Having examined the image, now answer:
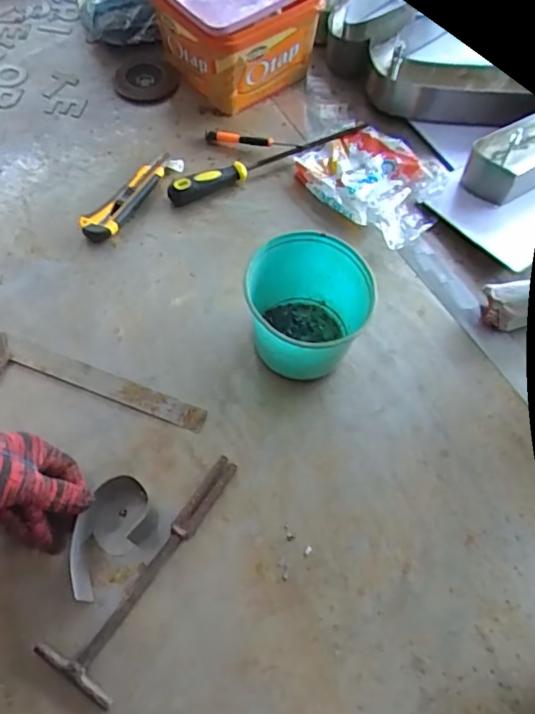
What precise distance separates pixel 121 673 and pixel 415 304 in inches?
19.23

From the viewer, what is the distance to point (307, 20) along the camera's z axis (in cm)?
76.4

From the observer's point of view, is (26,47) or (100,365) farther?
(26,47)

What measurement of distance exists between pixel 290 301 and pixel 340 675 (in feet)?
1.246

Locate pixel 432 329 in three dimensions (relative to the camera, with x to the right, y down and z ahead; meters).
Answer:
(0.197, -0.033, 0.623)

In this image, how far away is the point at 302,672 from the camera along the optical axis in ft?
1.471

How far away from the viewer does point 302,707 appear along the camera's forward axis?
1.428ft

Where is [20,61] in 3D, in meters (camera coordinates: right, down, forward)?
(-0.371, -0.443, 0.784)

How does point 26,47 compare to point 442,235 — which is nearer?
point 442,235

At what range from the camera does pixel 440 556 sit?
49.3 cm

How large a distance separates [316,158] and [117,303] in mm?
339

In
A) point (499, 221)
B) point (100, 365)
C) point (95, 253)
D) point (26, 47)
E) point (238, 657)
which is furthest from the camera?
point (26, 47)

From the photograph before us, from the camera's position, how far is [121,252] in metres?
0.649

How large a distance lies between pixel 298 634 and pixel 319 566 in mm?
59

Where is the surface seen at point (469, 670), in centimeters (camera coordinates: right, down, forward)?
(17.4, 27.1, 45.2)

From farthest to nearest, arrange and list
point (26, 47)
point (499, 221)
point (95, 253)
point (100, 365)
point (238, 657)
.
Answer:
point (26, 47) → point (499, 221) → point (95, 253) → point (100, 365) → point (238, 657)

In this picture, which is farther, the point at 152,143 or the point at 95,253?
the point at 152,143

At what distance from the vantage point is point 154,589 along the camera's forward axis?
473 mm

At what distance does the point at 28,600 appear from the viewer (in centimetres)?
46.5

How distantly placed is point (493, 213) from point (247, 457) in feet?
1.539

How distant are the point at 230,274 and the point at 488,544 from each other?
0.399 meters

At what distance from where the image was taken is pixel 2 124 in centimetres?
73.3

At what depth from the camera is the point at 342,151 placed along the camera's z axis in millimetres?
749
